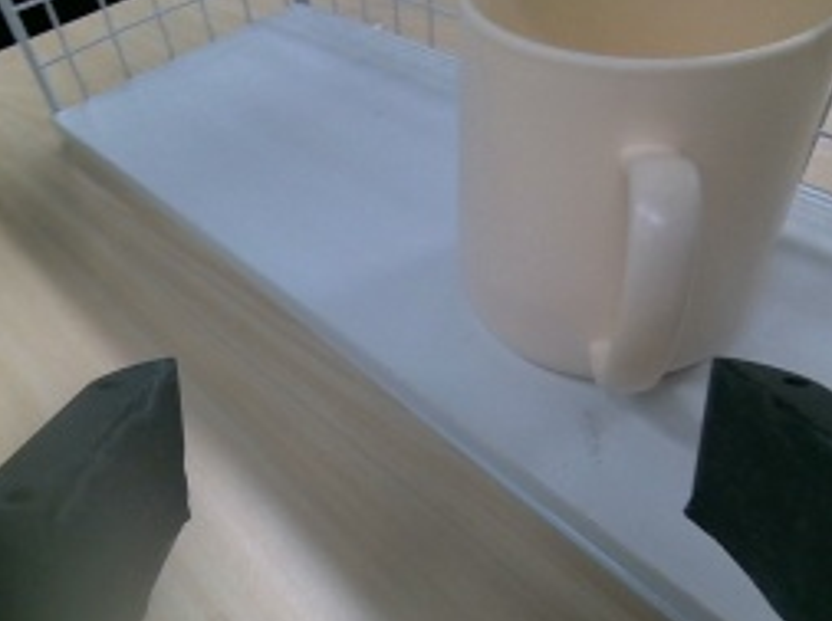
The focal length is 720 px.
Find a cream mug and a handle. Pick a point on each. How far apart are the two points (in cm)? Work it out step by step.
Cream mug: at (646, 70), depth ≈ 13.5 cm
Handle: at (633, 356), depth ≈ 15.1 cm
Offset in the image plane ≈ 5.4 cm
Depth offset = 15.1 − 13.5 = 1.6 cm
Straight-line distance = √(offset in the image plane² + depth offset²) = √(5.4² + 1.6²) = 5.6 cm
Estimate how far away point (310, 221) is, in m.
0.26
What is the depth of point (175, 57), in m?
0.40
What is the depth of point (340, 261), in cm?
24.1
